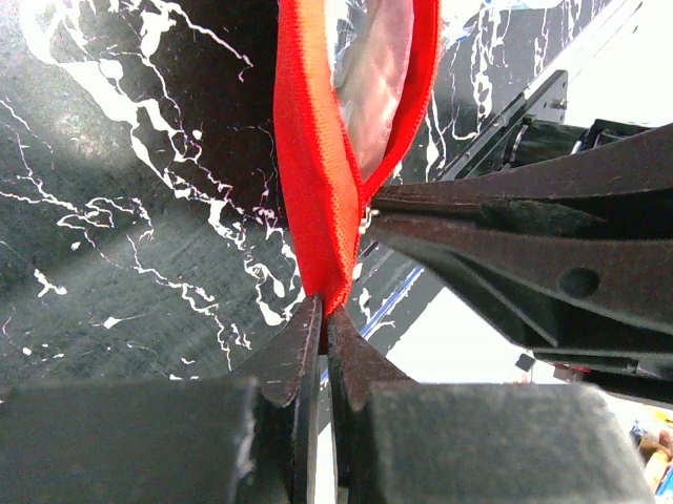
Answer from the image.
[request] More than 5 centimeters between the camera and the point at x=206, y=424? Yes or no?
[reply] No.
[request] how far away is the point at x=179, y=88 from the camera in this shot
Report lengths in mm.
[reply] 179 millimeters.
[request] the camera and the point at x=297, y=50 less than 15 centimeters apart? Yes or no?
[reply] Yes.
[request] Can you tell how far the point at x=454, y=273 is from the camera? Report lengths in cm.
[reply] The point at x=454, y=273 sits about 15.1 centimeters away.
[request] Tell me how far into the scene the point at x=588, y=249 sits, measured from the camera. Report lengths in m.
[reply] I'd estimate 0.100 meters.
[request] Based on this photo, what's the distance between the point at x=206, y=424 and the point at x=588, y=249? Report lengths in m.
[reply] The distance is about 0.101 meters.
